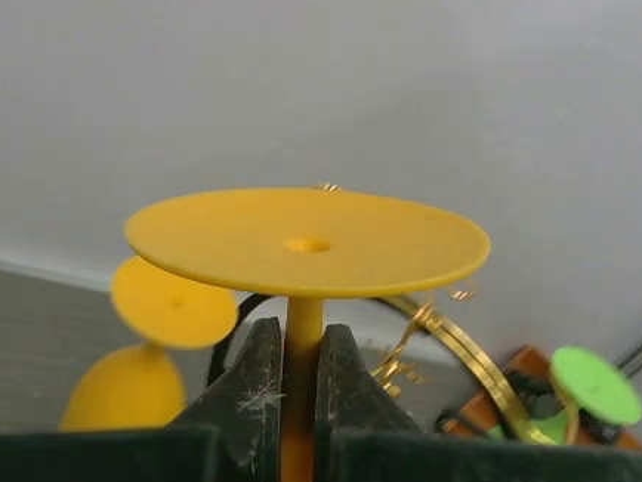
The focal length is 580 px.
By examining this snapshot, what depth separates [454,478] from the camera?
32mm

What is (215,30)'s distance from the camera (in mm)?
534

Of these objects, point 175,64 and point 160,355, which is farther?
point 175,64

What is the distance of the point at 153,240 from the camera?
0.113 m

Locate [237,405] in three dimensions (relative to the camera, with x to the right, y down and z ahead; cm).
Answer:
(-1.3, 2.6, 8.9)

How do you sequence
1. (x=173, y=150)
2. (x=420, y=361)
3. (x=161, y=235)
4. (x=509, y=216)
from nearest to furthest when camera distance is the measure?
(x=161, y=235)
(x=173, y=150)
(x=509, y=216)
(x=420, y=361)

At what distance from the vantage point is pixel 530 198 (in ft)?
2.366

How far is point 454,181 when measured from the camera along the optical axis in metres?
0.686

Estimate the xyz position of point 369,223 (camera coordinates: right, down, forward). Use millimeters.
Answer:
(11, -4, 133)

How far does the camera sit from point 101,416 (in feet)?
1.177

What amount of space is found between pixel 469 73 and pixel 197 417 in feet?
1.909

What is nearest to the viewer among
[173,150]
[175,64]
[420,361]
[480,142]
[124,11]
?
[124,11]

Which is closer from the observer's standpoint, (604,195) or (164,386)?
(164,386)

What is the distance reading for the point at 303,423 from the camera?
11.7 cm

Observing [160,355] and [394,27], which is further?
[394,27]

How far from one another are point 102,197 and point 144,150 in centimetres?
7.5

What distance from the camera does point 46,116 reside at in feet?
1.819

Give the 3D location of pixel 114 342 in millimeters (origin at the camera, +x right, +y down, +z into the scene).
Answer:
(-222, 109, 614)

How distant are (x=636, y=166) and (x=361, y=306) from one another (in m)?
0.382

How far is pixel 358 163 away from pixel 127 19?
273 mm

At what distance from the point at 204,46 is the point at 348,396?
1.657 ft

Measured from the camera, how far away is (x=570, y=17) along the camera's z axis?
58.4 centimetres

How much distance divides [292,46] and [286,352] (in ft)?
1.580
